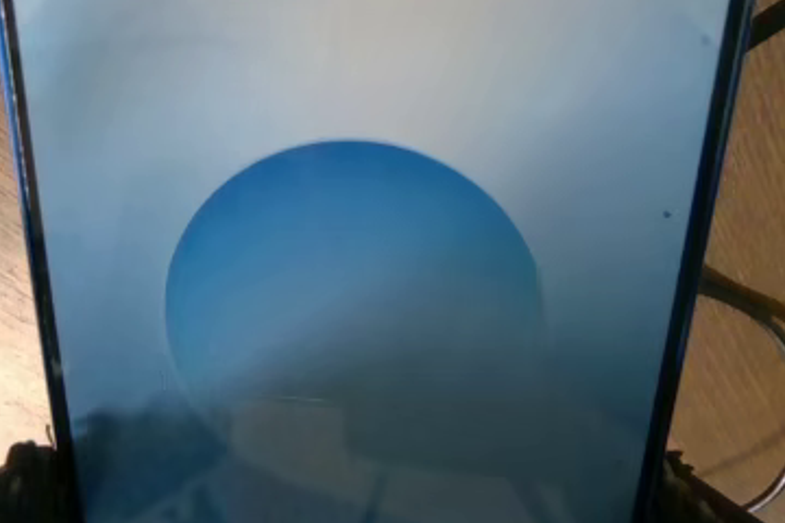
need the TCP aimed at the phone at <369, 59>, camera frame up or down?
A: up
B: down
A: up
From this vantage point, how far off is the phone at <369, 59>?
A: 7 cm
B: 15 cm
A: 7 cm
